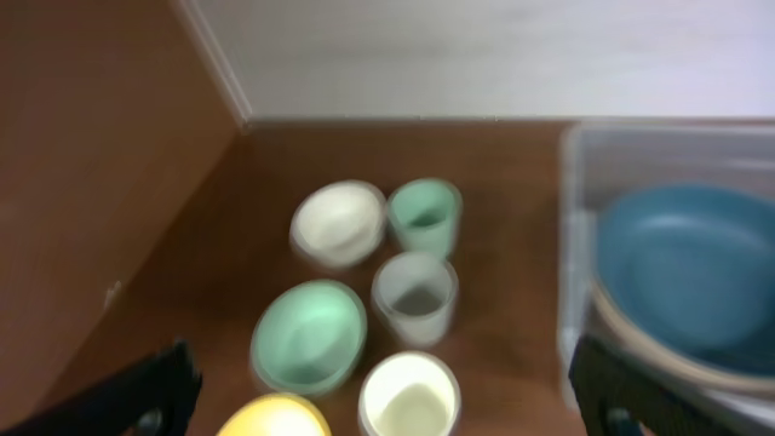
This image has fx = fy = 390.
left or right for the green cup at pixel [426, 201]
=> right
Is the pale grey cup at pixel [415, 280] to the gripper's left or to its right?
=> right
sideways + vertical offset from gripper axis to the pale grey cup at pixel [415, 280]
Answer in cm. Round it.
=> 3 centimeters to the right, then 17 centimeters down
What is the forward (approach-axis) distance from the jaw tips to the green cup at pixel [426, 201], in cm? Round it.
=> ~37 centimeters
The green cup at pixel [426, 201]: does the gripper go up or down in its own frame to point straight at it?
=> down
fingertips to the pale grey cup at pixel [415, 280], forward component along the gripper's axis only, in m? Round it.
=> ~0.28 meters
